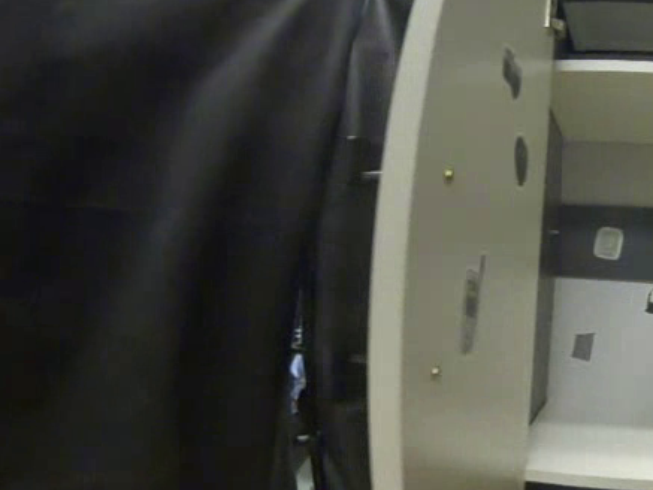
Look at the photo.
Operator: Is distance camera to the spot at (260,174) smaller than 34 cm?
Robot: no
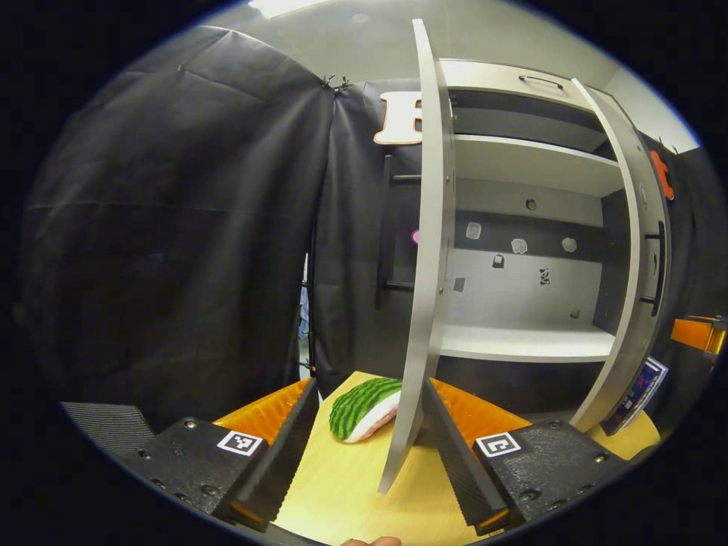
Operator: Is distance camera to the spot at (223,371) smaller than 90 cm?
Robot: yes
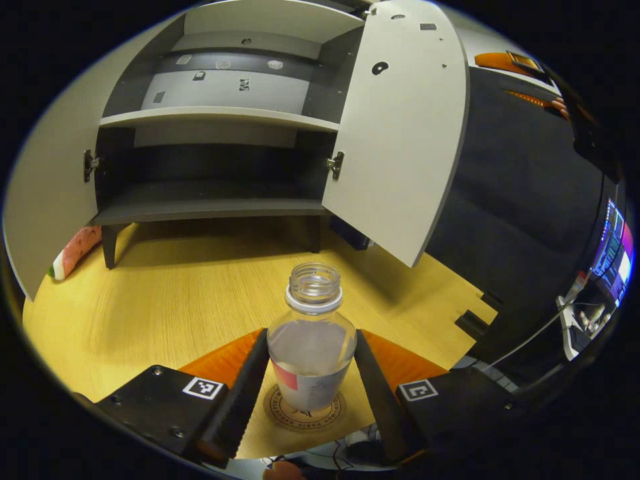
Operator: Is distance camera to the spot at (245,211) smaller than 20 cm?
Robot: no
